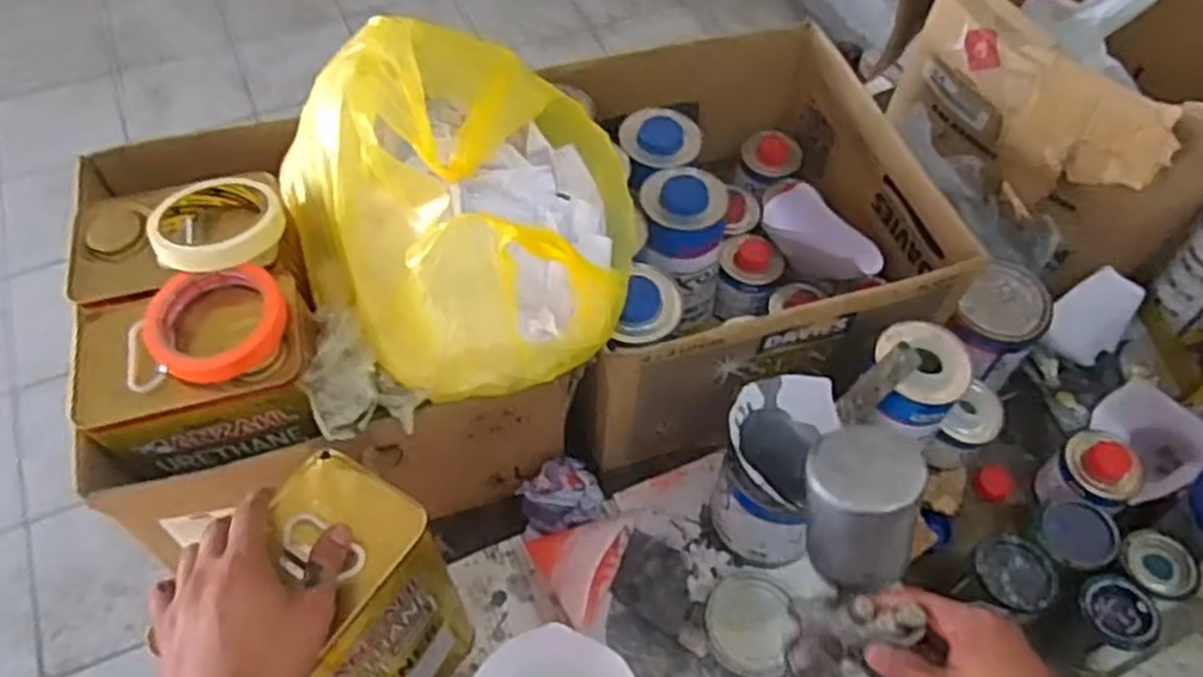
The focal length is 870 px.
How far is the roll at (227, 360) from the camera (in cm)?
65.3
